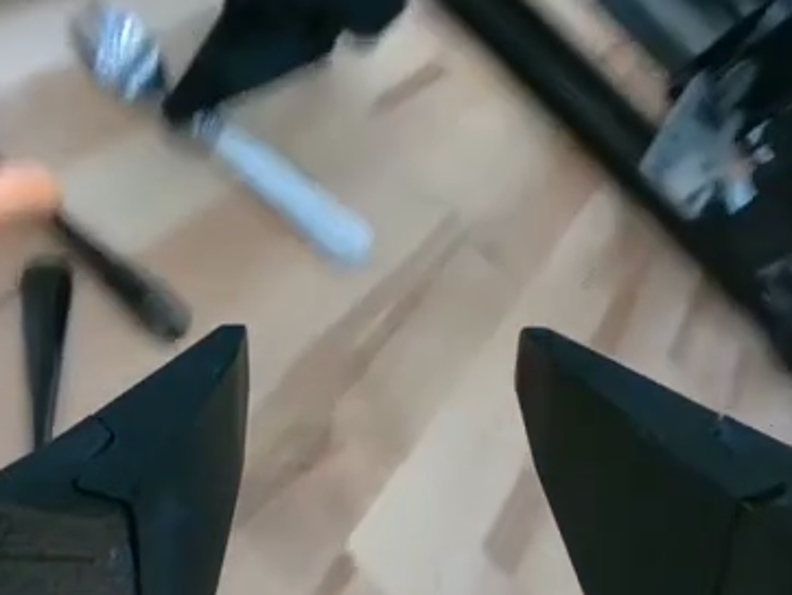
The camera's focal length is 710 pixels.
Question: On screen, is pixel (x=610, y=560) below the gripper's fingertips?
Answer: yes

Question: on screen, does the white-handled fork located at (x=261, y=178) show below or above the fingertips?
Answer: above

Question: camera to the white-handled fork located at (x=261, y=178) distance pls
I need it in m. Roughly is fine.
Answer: 0.32 m

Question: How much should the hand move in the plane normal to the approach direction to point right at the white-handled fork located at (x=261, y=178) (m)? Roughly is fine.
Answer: left: 0.04 m, down: 0.03 m

